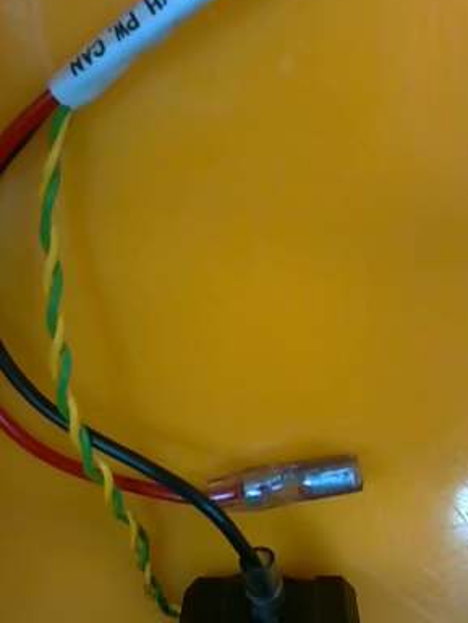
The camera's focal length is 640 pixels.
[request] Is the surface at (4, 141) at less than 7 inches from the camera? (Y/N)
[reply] Y
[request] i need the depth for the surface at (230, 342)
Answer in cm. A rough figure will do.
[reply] 9 centimetres
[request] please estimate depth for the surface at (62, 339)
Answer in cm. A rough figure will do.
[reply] 9 centimetres
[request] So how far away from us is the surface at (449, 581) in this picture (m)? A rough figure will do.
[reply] 0.10 metres
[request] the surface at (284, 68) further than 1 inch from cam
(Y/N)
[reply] Y
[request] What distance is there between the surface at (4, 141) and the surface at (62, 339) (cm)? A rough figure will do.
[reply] 3 centimetres
